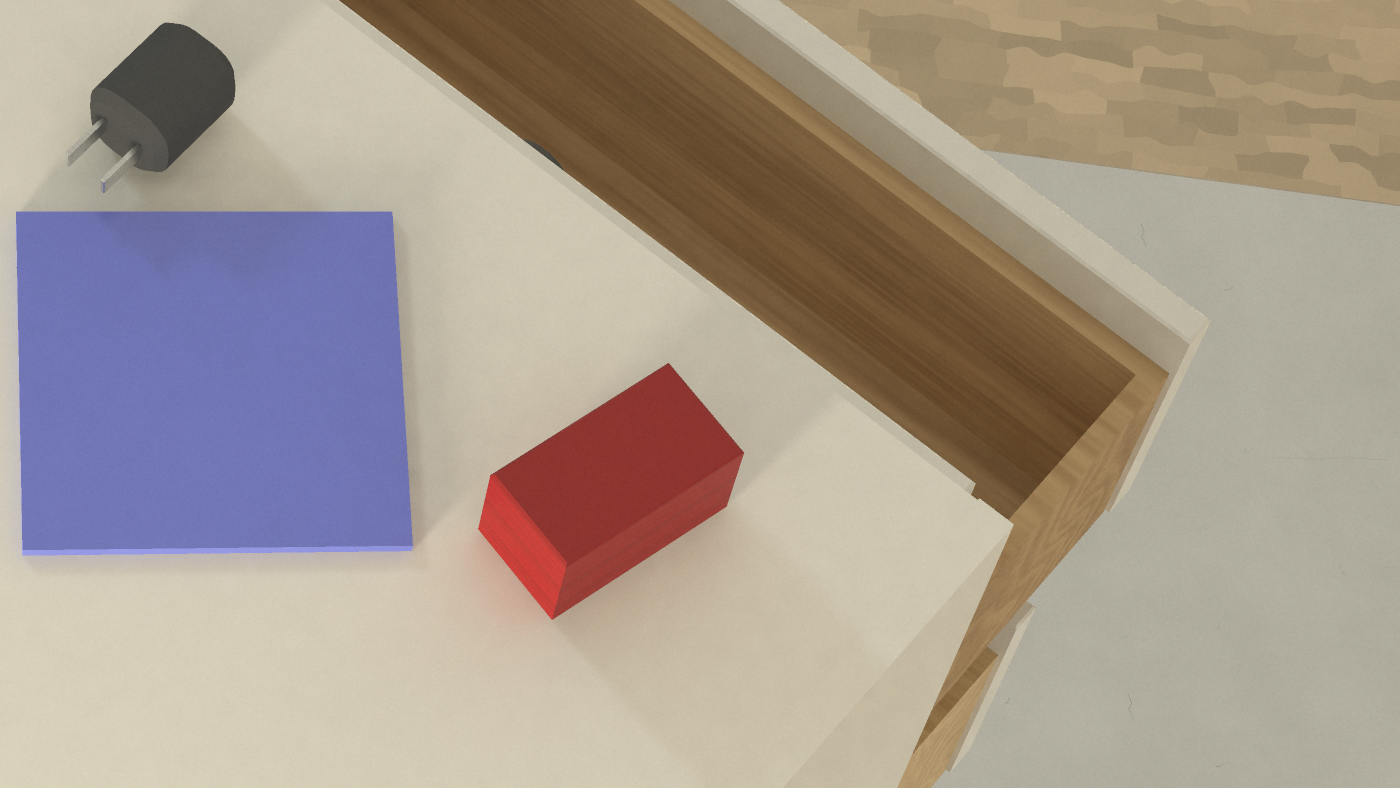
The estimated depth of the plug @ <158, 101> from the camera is 1.32 m.
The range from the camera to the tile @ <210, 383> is 1.31 m.
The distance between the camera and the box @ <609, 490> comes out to 1.28 m.
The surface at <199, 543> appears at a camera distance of 1.29 m.
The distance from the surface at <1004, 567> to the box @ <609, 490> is 0.28 m.
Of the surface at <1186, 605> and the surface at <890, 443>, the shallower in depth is the surface at <890, 443>.
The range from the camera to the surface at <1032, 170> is 2.05 m.
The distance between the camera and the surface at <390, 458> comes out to 1.31 m.
